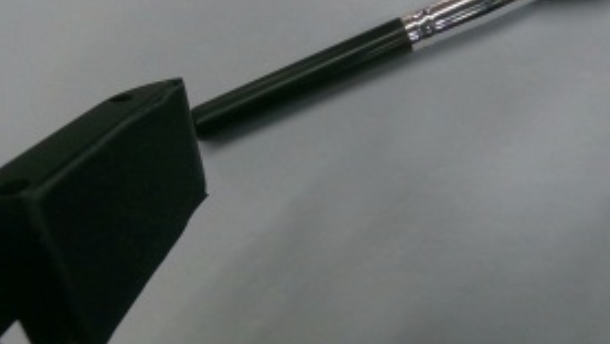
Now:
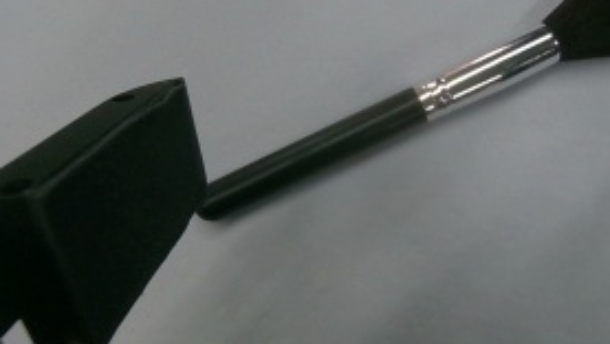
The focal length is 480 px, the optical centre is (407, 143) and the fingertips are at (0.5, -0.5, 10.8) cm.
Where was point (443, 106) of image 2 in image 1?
[428, 36]
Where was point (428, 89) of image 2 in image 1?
[413, 19]
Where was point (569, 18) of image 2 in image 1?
out of view
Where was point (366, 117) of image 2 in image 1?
[353, 43]
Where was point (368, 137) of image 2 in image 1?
[355, 65]
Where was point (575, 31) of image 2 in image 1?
out of view
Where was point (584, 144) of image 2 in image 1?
[564, 78]
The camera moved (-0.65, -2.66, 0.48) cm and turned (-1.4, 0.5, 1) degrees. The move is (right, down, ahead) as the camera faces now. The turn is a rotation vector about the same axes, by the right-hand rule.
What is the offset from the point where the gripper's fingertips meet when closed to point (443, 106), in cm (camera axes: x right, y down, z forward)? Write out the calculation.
Same point in image 1: (428, 36)
Lens distortion: small
Corrected for the turn = (428, 36) rotated by (1.4, -0.5, -1) degrees = (422, 23)
Parallax in y = 23 - 106 = -83 px
Pixels from centre = 23 - 143 = -120 px
Depth = (focal length · move down - pixels from centre · move ahead) / parallax = (480 · (-2.66) - (-120) · 0.48) / (-83) = (-1276.8 - (-57.6)) / (-83) = -1219.2 / (-83) = 14.7 cm
Right of the camera = (x - centre x) · depth / focal length = (443 - 407) · 14.7 / 480 = 1.1 cm
Down from the camera = (y - centre y) · depth / focal length = (106 - 143) · 14.7 / 480 = -1.1 cm
Offset = (right, down, depth) - fingertips = (1.1, -1.1, 14.7) - (0.5, -0.5, 10.8) = (0.6, -0.6, 3.9) cm
Would the fingertips close on that exact spot? no
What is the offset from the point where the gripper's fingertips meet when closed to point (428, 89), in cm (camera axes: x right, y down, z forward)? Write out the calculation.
Same point in image 1: (413, 19)
Lens distortion: small
Corrected for the turn = (413, 19) rotated by (1.4, -0.5, -1) degrees = (407, 6)
Parallax in y = 6 - 89 = -83 px
Pixels from centre = 6 - 143 = -137 px
Depth = (focal length · move down - pixels from centre · move ahead) / parallax = (480 · (-2.66) - (-137) · 0.48) / (-83) = (-1276.8 - (-65.76)) / (-83) = -1211.04 / (-83) = 14.6 cm
Right of the camera = (x - centre x) · depth / focal length = (428 - 407) · 14.6 / 480 = 0.6 cm
Down from the camera = (y - centre y) · depth / focal length = (89 - 143) · 14.6 / 480 = -1.6 cm
Offset = (right, down, depth) - fingertips = (0.6, -1.6, 14.6) - (0.5, -0.5, 10.8) = (0.1, -1.1, 3.8) cm
Would the fingertips close on that exact spot? no
